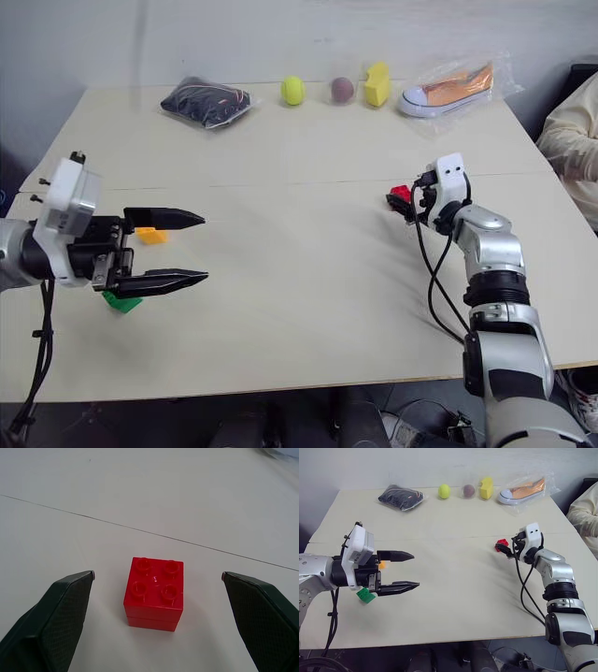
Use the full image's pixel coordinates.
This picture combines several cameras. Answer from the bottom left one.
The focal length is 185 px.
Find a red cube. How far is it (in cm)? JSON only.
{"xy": [154, 592], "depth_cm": 10.1}
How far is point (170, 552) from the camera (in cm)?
16.3
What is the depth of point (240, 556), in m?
0.161
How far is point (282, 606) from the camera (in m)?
0.061
